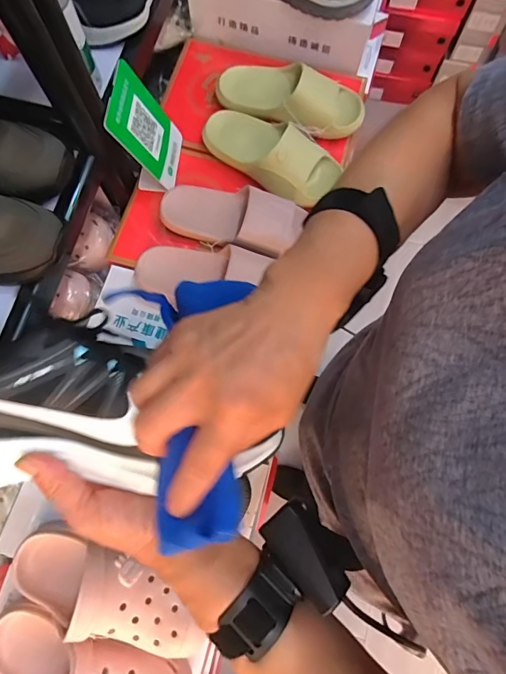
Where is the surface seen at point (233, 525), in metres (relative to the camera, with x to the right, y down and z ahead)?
(-0.011, 0.113, 0.256)

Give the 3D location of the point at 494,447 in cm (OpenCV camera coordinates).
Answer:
(10.6, 4.8, 18.0)

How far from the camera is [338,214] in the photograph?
26.9cm

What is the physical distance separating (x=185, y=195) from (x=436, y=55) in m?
1.230

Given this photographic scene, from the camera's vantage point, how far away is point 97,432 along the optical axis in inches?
11.39

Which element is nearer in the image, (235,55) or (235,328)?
(235,328)

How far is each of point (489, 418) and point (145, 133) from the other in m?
0.610

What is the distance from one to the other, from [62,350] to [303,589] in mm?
229

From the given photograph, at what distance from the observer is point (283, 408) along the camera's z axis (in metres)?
0.238

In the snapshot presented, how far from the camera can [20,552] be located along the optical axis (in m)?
0.515

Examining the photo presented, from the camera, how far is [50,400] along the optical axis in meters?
0.279

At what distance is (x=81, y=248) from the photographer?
66.8cm

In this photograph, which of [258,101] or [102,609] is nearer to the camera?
[102,609]

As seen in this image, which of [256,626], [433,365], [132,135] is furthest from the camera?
[132,135]

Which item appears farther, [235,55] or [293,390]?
[235,55]

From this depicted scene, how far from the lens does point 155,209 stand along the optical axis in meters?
0.710

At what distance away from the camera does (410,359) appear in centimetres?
22.5

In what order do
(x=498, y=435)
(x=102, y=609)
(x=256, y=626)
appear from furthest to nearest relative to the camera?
1. (x=102, y=609)
2. (x=256, y=626)
3. (x=498, y=435)

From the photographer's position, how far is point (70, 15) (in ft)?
1.636

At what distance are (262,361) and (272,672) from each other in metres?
0.202

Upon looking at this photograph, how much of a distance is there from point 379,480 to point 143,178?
24.16 inches

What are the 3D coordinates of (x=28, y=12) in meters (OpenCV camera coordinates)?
(-0.209, -0.306, 0.391)

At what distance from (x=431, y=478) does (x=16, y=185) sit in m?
0.546
